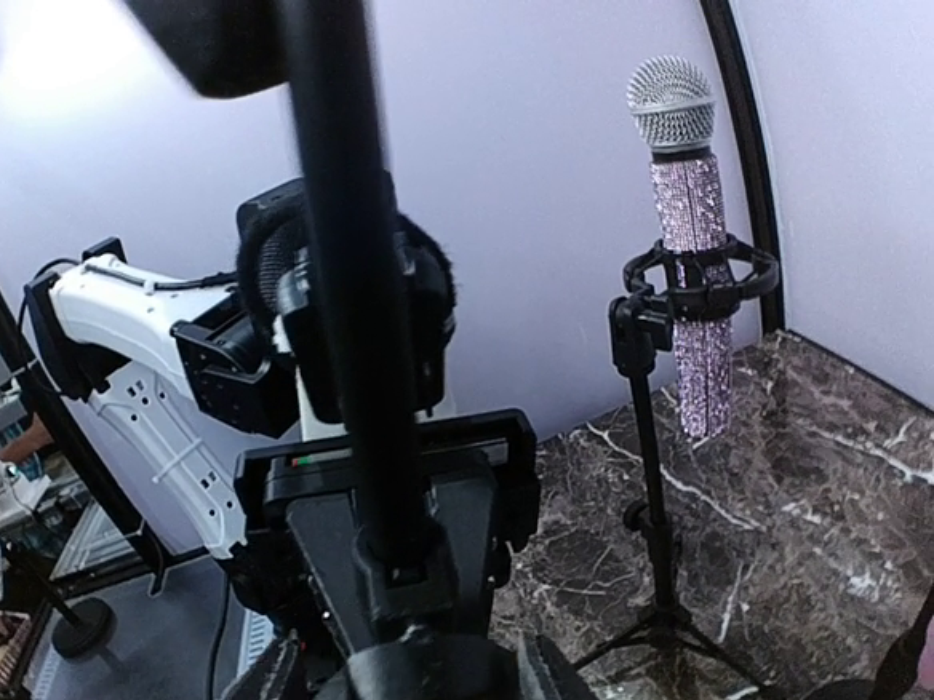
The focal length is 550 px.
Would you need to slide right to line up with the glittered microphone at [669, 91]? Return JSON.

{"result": true}

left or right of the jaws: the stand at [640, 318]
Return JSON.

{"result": "right"}

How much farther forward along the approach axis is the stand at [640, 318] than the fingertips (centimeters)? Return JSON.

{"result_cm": 17.9}

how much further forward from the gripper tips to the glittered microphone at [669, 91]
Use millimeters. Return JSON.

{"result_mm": 217}

